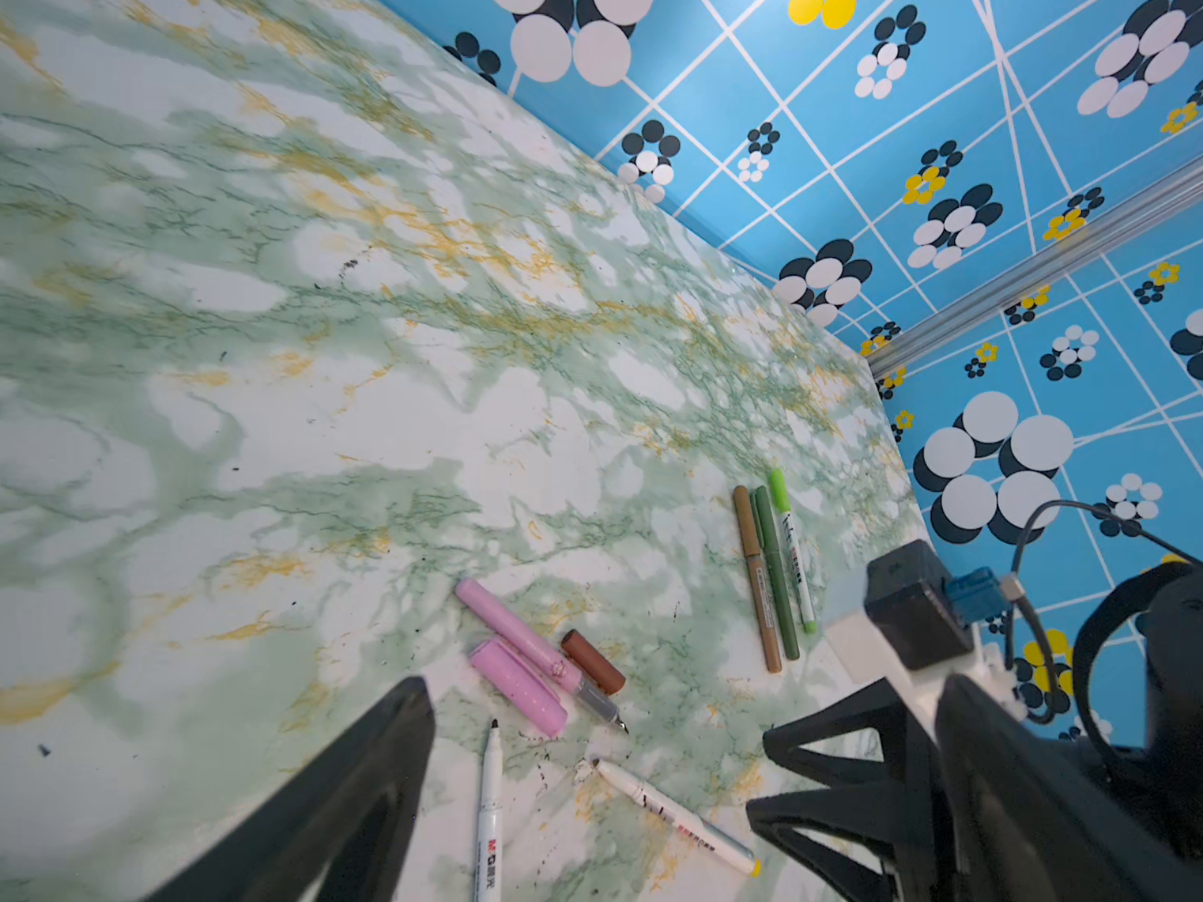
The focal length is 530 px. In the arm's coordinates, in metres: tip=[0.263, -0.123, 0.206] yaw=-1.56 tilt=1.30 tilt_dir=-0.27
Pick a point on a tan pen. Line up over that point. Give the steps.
Tan pen: pixel (756, 583)
Spot straight below the gripper: (309, 808)
Offset right in the image ≈ 0.267 m
Offset up in the image ≈ 0.154 m
Image right, in the arm's axes = (cos(yaw), sin(yaw)) = (cos(-1.56), sin(-1.56)) = (0.011, -1.000)
Image up, in the arm's axes = (-sin(yaw), cos(yaw)) = (1.000, 0.011)
Move = offset right × image right + offset up × image up = 0.267 × (0.011, -1.000) + 0.154 × (1.000, 0.011) = (0.157, -0.265) m
Target = tip + move = (0.263, -0.123) + (0.157, -0.265) = (0.420, -0.388) m
Length of the move = √(0.157² + (-0.265)²) = 0.308 m
Already lined up (within 0.02 m)? 0.308 ≥ 0.02, so no
